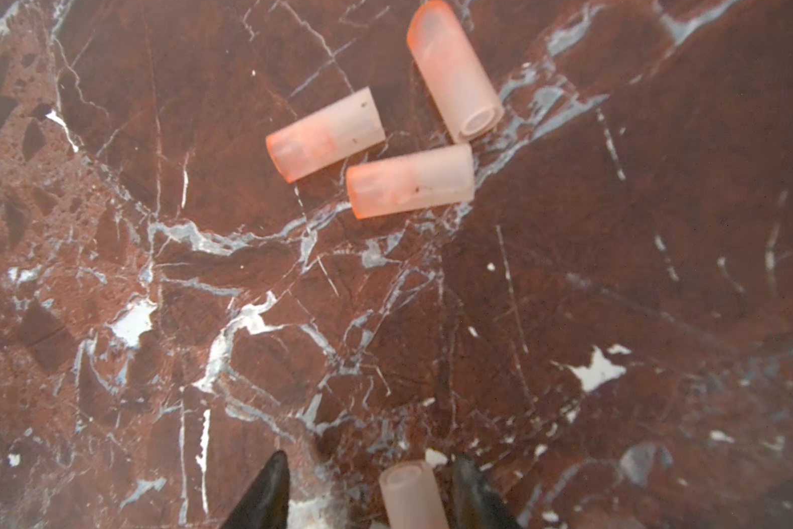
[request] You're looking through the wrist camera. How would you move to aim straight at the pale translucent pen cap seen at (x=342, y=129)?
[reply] Left: 0.5 centimetres / up: 7.8 centimetres
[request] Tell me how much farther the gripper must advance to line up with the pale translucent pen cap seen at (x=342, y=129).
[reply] 5.0 centimetres
